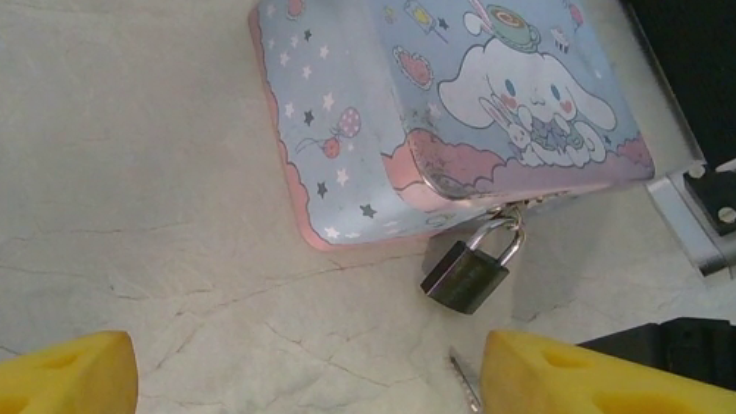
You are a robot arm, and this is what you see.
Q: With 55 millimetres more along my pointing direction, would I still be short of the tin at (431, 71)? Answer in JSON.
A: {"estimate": true}
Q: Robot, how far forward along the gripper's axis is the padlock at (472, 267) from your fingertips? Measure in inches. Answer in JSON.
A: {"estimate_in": 5.4}
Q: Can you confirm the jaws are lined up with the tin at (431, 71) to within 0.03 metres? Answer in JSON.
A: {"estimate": false}
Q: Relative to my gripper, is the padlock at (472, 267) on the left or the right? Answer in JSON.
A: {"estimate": "right"}
